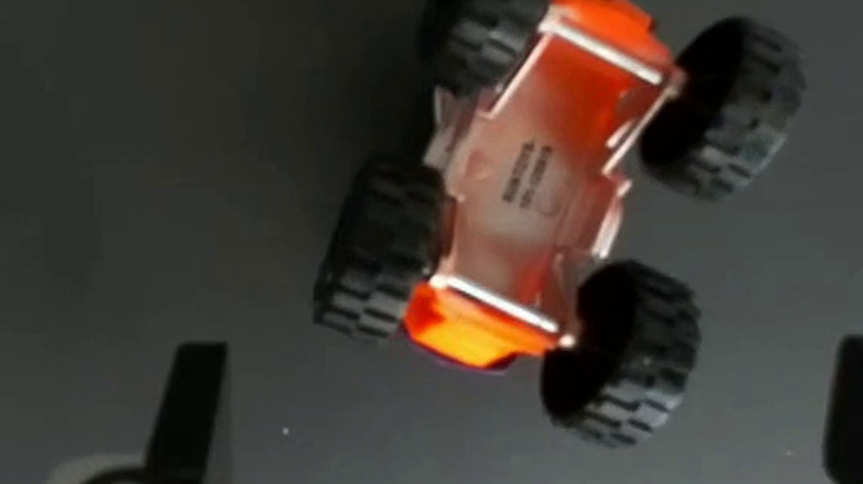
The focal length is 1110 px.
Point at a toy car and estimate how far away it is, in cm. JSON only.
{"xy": [477, 223], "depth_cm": 16.4}
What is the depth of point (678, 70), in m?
0.167
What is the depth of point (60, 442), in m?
0.187
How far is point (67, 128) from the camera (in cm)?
18.6
